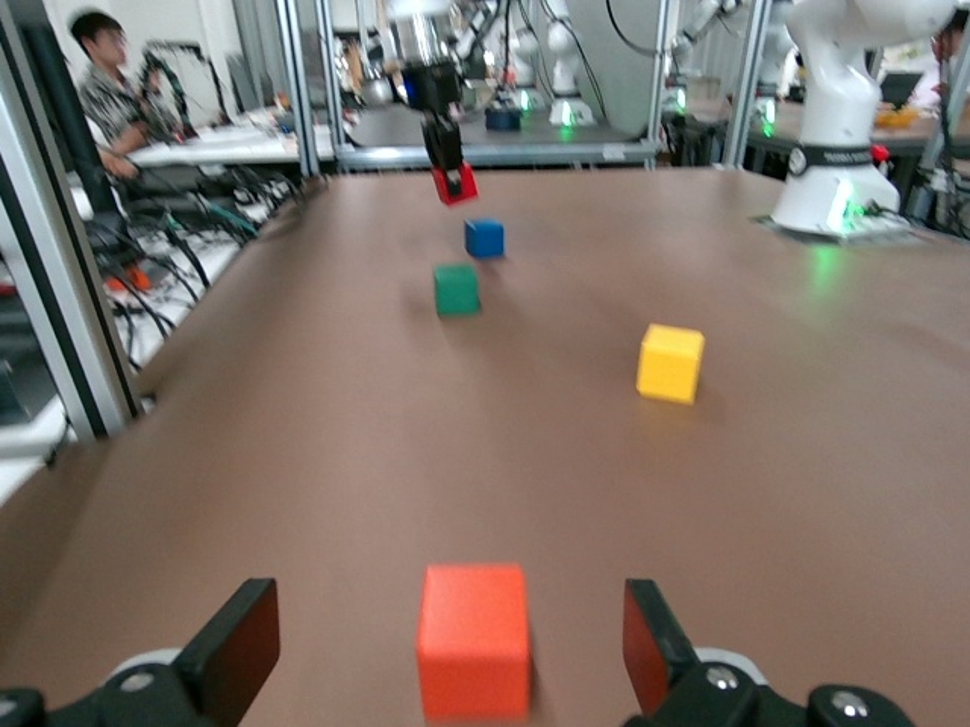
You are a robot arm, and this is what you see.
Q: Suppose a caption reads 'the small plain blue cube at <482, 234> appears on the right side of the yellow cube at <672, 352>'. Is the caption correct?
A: no
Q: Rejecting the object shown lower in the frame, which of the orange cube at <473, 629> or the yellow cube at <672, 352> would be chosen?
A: the yellow cube
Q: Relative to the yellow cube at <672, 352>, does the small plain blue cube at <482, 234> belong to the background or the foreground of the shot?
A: the background
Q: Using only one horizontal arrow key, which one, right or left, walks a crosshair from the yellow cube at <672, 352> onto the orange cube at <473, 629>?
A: left
